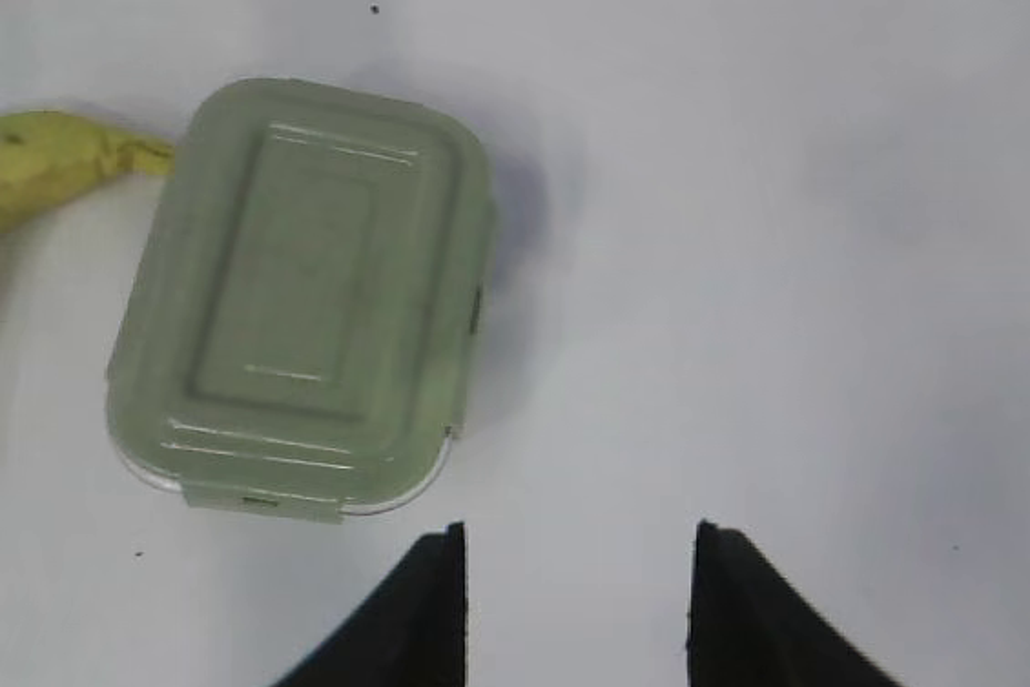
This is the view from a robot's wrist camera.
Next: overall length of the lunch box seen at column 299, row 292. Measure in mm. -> I'd guess 145 mm.
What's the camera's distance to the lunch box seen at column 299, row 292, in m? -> Around 0.278 m.
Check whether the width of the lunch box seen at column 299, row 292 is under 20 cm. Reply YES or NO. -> YES
